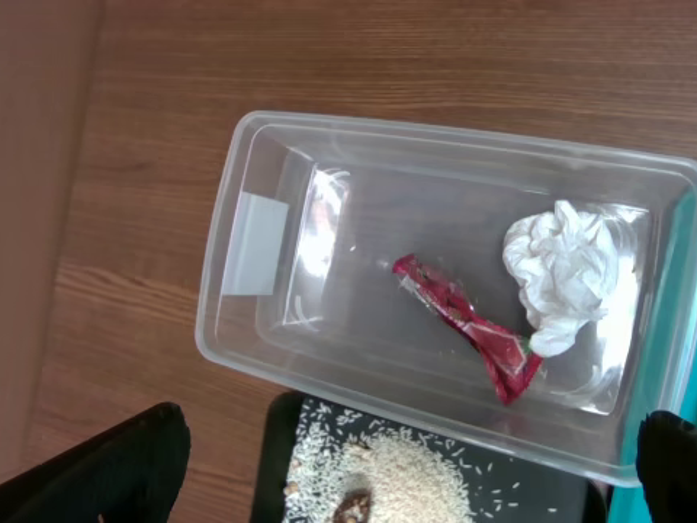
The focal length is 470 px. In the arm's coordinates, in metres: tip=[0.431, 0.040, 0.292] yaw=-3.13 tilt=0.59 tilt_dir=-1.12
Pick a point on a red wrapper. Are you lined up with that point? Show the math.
Red wrapper: at (511, 363)
Spot straight below the gripper: (512, 333)
Offset right in the picture ≈ 0.000 m
Offset up in the picture ≈ -0.023 m
Picture right, in the arm's axes = (cos(yaw), sin(yaw)) = (cos(-3.13), sin(-3.13)) = (-1.000, -0.012)
Picture up, in the arm's axes = (-sin(yaw), cos(yaw)) = (0.012, -1.000)
Move = offset right × picture right + offset up × picture up = 0.000 × (-1.000, -0.012) + (-0.023) × (0.012, -1.000) = (0.000, 0.023) m
New position = tip + move = (0.431, 0.040) + (0.000, 0.023) = (0.431, 0.063) m
Length of the move = √(0.000² + 0.023²) = 0.023 m
Lined up (within 0.02 m)? 0.023 ≥ 0.02, so no
